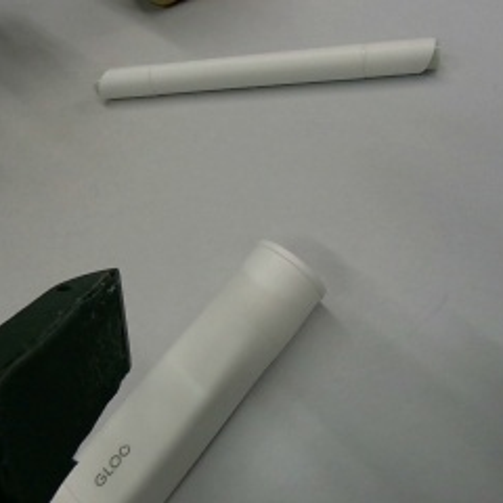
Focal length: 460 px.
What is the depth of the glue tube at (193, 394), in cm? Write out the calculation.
Physical size: about 2.3 cm
Edges: (157, 363), (225, 422)
Size in pixels = sqrt((225 - 157)^2 + (422 - 363)^2) = 90 px
Distance = focal length * physical size / size in pixels = 460 * 2.3 / 90 = 11.8 cm
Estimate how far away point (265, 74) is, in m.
0.184
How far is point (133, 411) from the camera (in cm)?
11.1
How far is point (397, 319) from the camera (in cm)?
13.2
